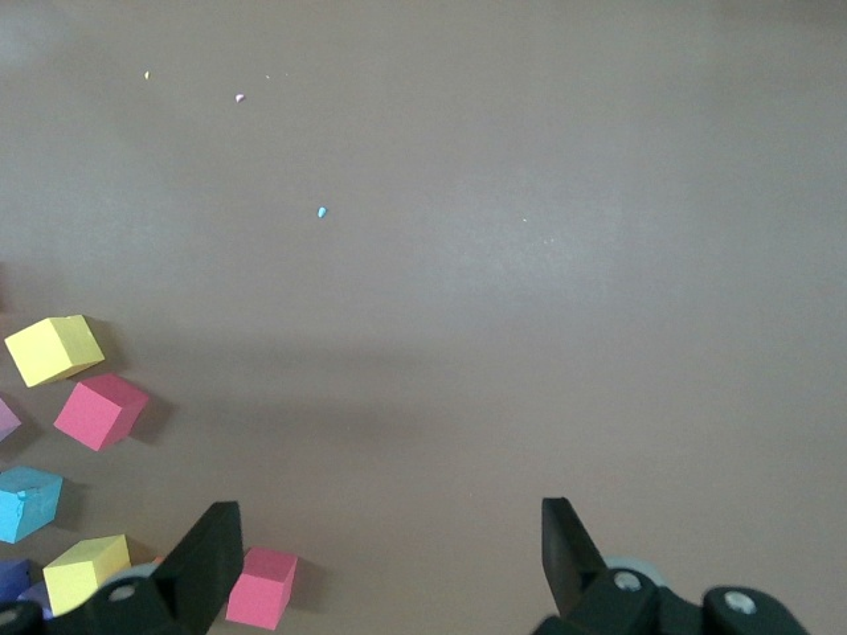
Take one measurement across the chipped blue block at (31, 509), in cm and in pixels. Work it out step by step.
True span ≈ 7.7 cm
Edge pixels: (31, 468), (31, 533)
Apparent span = 533 - 468 = 65 px
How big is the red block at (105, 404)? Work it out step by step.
True span ≈ 8.4 cm
Edge pixels: (83, 442), (121, 378)
Apparent span = sqrt((121 - 83)^2 + (442 - 378)^2) = 74 px
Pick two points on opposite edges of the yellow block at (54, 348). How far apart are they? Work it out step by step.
True span ≈ 6.9 cm
Edge pixels: (41, 321), (67, 375)
Apparent span = sqrt((67 - 41)^2 + (375 - 321)^2) = 60 px
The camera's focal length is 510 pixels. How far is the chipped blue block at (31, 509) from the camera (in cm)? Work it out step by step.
Distance from the camera = focal length * true span / apparent span = 510 * 7.7 / 65 = 60.4 cm
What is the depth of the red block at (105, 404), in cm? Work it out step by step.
Distance from the camera = focal length * true span / apparent span = 510 * 8.4 / 74 = 57.9 cm
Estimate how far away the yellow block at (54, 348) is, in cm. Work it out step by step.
Distance from the camera = focal length * true span / apparent span = 510 * 6.9 / 60 = 58.6 cm
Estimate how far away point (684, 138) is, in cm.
60.0
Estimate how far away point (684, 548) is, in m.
0.632
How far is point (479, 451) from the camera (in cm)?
63.3
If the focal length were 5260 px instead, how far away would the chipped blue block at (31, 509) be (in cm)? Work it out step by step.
Distance from the camera = focal length * true span / apparent span = 5260 * 7.7 / 65 = 623.1 cm
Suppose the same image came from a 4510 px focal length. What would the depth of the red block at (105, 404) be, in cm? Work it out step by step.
Distance from the camera = focal length * true span / apparent span = 4510 * 8.4 / 74 = 511.9 cm
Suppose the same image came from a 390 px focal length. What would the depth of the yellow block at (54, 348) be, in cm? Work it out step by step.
Distance from the camera = focal length * true span / apparent span = 390 * 6.9 / 60 = 44.9 cm
